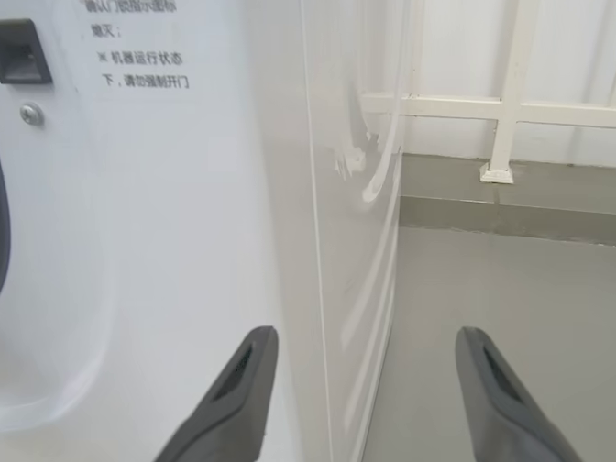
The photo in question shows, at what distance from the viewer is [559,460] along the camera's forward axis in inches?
2.39

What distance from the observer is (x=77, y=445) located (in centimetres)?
29.6

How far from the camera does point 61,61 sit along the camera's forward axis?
18.1 centimetres

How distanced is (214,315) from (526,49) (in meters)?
0.965

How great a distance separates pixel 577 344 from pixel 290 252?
0.681m

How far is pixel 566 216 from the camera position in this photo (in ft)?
3.068

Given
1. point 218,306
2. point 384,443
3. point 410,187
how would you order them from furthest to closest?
point 410,187 > point 384,443 > point 218,306

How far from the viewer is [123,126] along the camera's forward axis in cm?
16.5

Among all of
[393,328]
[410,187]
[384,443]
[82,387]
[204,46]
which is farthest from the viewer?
[410,187]

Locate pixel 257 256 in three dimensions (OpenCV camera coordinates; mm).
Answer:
(-19, 10, 176)

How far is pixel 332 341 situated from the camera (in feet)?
0.934

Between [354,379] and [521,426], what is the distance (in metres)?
0.330

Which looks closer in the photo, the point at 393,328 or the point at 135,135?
the point at 135,135

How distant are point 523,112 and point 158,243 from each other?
103.6cm

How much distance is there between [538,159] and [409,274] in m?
0.571

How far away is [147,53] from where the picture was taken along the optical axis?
0.150 meters

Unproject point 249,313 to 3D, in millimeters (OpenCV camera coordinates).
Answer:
(-25, 35, 192)

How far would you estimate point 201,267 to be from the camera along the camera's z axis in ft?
0.612

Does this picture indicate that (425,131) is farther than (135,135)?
Yes

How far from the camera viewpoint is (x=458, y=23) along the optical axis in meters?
1.052

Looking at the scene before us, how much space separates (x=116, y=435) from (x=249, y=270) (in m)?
0.177

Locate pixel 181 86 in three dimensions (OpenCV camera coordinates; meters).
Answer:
(-0.039, -0.044, 0.152)

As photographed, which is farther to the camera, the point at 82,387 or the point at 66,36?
the point at 82,387
